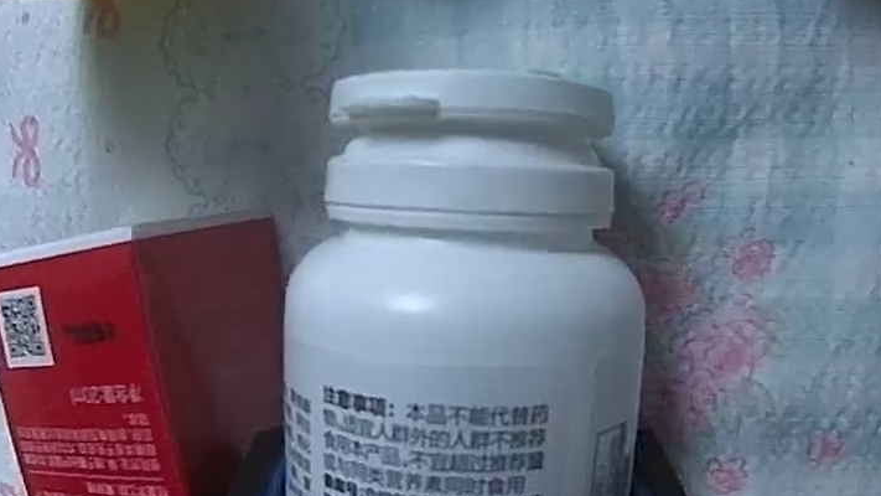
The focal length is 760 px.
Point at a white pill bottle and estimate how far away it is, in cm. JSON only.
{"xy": [459, 337], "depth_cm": 7.7}
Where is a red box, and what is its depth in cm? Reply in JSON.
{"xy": [135, 349], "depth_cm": 10.0}
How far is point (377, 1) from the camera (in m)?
0.122
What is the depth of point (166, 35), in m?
0.134
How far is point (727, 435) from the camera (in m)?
0.114
